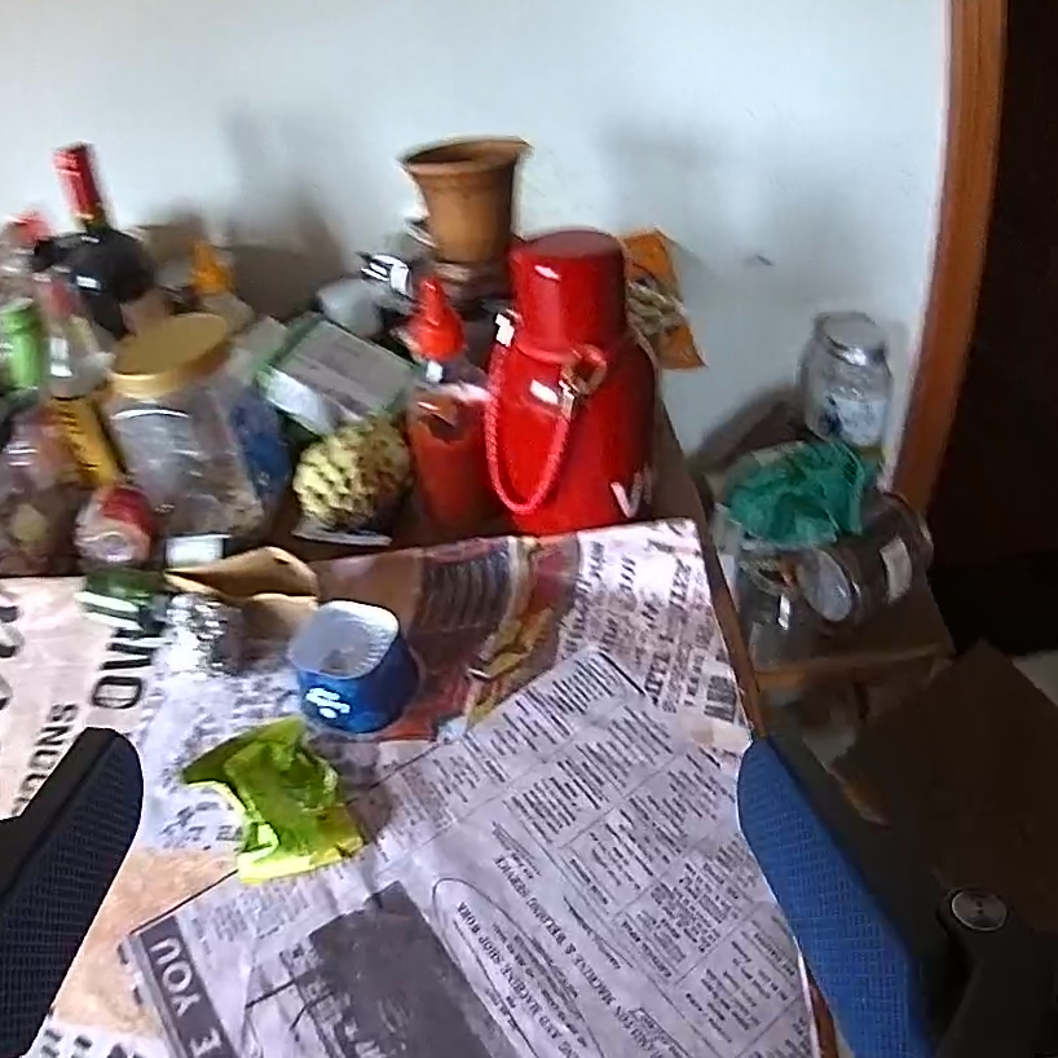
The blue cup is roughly 6.6 centimetres across.
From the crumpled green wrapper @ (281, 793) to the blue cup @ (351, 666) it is 7.7 centimetres.
